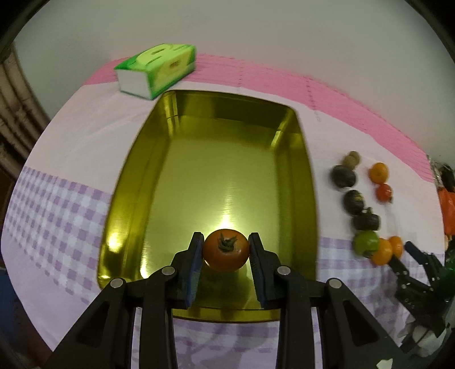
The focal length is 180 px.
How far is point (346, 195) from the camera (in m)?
0.199
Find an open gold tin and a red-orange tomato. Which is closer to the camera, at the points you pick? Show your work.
Open gold tin: at (227, 159), depth ≈ 21.1 cm
Red-orange tomato: at (226, 255), depth ≈ 10.1 cm
Comparison: 10.1 < 21.1
Answer: red-orange tomato
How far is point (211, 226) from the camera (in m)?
0.176
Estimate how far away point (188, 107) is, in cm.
21.7
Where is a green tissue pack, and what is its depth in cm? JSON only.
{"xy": [156, 71], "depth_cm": 21.4}
